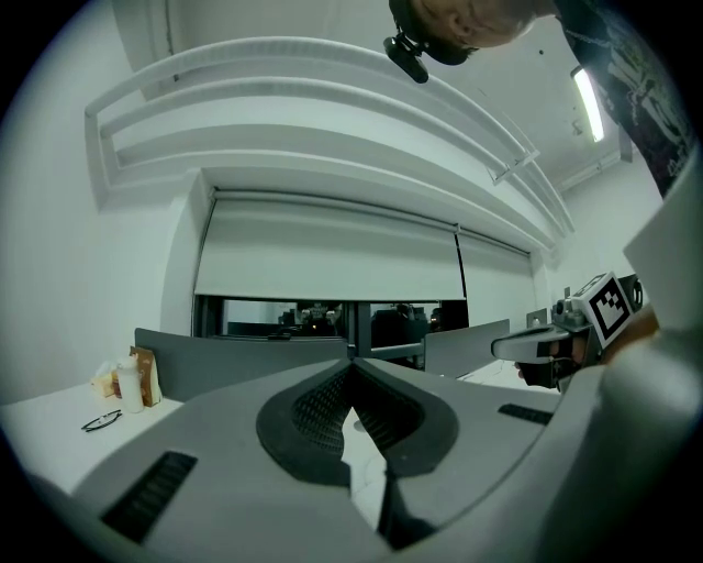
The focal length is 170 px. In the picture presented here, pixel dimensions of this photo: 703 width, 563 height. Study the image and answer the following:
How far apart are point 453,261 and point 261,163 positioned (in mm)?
1398

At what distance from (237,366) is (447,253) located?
139.4cm

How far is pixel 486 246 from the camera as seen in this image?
132.5 centimetres

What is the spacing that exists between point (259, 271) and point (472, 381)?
3.854ft

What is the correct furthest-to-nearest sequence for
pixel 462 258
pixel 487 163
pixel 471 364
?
pixel 462 258, pixel 487 163, pixel 471 364

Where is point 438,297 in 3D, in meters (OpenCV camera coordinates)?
(0.603, 0.127, 1.039)

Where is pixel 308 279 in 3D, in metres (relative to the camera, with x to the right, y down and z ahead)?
(-0.215, 0.006, 0.840)

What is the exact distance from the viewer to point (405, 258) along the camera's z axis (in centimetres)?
102.7

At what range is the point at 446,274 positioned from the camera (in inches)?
43.29

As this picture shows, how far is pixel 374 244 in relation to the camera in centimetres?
98.6

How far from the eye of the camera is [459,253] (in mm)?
1190

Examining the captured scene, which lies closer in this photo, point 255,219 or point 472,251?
point 255,219

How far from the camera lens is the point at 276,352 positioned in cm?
47.1

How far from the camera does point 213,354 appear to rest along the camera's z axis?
1.353 ft

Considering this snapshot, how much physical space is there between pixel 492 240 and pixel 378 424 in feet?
6.470

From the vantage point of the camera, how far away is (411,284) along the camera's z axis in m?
0.998

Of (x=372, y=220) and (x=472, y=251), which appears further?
(x=472, y=251)
